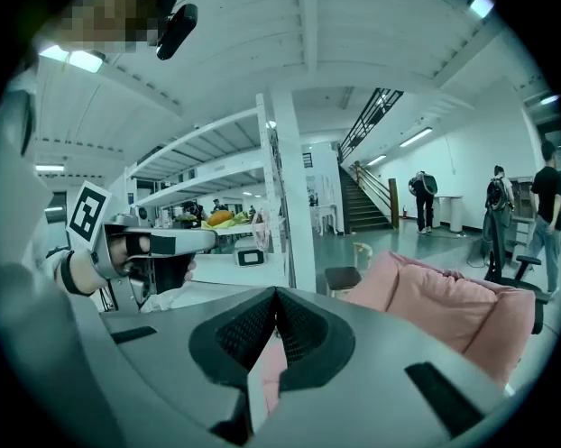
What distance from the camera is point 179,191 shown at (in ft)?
3.421

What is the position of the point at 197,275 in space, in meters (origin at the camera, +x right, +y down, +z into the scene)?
(-0.775, 0.482, 1.104)

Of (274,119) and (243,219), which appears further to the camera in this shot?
(274,119)

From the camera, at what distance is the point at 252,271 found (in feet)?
3.641

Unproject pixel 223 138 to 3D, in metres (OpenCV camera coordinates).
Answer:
(-0.544, -0.820, 1.113)

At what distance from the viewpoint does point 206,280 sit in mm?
1012

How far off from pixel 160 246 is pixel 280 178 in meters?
1.339

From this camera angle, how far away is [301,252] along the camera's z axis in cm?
135.5

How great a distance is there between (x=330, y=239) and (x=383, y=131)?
11.006 ft

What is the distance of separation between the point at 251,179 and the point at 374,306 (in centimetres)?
131.3

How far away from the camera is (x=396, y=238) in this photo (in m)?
2.317

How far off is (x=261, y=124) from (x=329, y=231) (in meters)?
3.463

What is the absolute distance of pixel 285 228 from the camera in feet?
4.809

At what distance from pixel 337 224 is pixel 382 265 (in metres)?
3.031

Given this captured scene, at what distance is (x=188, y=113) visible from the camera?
4.826 feet

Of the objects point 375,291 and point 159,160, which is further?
point 159,160

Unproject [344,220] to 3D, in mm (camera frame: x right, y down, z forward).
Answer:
(1634, -90, 3268)

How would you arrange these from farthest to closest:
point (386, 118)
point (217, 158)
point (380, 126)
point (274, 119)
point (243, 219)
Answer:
point (380, 126), point (386, 118), point (217, 158), point (274, 119), point (243, 219)

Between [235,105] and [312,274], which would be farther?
[235,105]

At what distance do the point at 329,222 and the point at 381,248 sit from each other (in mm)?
1869

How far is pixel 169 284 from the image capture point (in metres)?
0.155

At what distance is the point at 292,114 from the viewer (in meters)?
1.230

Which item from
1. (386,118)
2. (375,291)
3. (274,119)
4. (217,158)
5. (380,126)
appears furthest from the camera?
(380,126)
